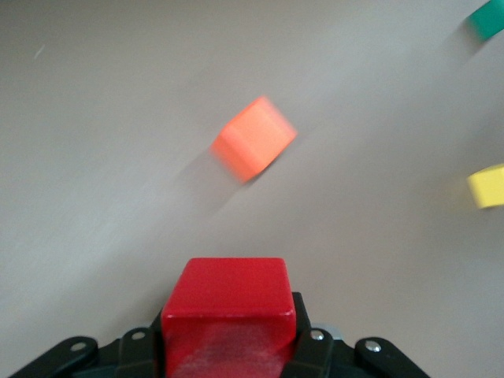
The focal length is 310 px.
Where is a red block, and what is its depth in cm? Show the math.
Position in the image: (229, 311)
Endpoints: (161, 318), (296, 318)
Size in the image = 296 - 161 = 135 px
Physical size: about 4.8 cm
Distance from the camera = focal length * physical size / size in the image = 310 * 4.8 / 135 = 11.0 cm
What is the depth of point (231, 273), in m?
0.133
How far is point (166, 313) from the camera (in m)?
0.108
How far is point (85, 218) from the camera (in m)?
0.245
